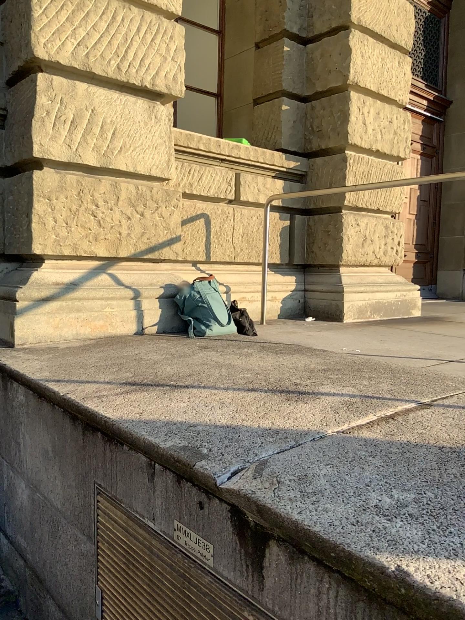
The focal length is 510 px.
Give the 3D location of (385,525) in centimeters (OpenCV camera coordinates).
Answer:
(27, 38, 89)

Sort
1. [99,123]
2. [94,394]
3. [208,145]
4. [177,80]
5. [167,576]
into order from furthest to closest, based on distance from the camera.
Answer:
[208,145]
[177,80]
[99,123]
[94,394]
[167,576]

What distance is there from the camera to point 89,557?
6.49 feet

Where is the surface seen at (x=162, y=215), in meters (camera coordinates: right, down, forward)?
(-0.44, -0.56, 3.26)

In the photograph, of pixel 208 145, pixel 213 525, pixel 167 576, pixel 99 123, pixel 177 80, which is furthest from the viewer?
pixel 208 145

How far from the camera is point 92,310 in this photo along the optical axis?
290 cm

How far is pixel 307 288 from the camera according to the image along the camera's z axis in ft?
15.3

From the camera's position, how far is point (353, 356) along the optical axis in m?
2.43

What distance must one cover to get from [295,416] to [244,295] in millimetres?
2820

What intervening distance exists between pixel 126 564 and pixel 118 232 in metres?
1.89

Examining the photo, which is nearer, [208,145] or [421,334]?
[421,334]

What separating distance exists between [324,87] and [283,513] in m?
4.33

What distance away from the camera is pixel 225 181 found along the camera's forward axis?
4.16 meters

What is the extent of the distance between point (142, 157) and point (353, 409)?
2.17 meters

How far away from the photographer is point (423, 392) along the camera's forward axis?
1.74 m

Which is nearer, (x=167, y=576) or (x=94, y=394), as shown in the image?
(x=167, y=576)

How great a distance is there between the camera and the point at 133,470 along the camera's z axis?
5.39 feet

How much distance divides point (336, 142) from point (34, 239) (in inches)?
113

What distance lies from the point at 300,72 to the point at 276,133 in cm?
55

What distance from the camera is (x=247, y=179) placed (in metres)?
4.32

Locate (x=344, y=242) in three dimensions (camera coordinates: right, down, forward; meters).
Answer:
(0.97, -0.53, 4.43)

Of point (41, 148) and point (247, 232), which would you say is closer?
point (41, 148)

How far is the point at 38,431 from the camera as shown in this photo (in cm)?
233
